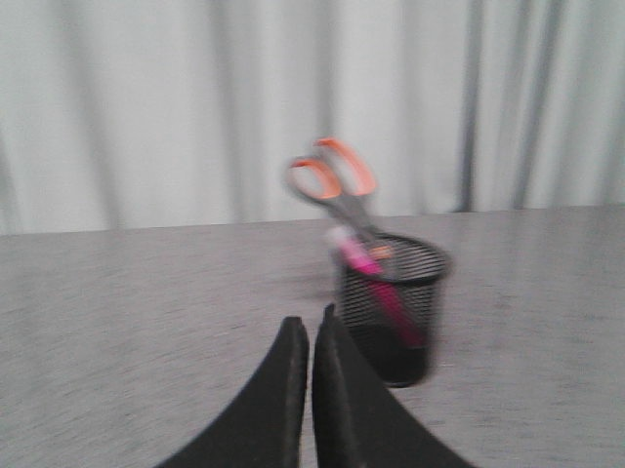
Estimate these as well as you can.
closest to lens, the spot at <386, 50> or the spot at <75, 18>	The spot at <75, 18>.
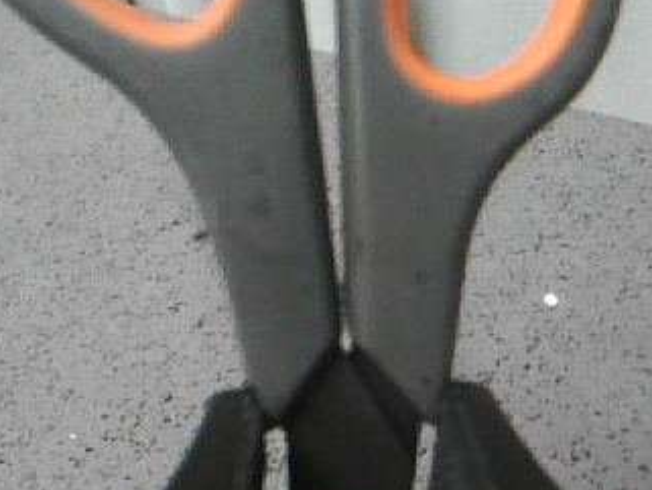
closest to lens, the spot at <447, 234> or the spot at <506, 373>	The spot at <447, 234>.
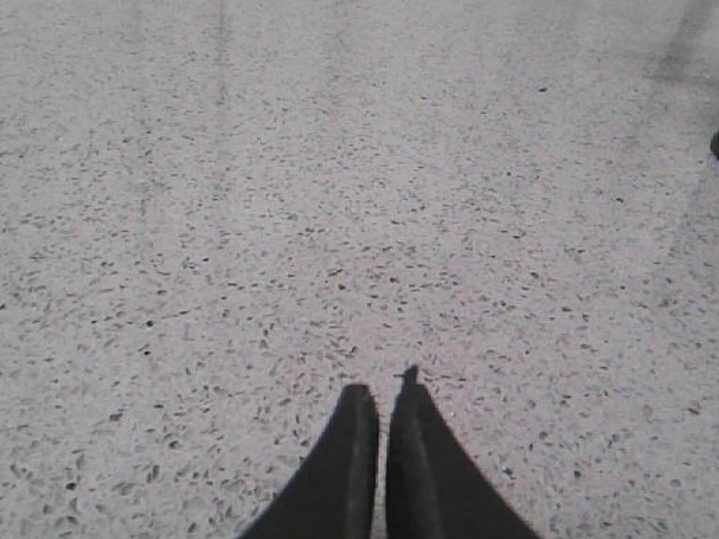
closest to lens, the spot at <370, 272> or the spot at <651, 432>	The spot at <651, 432>.
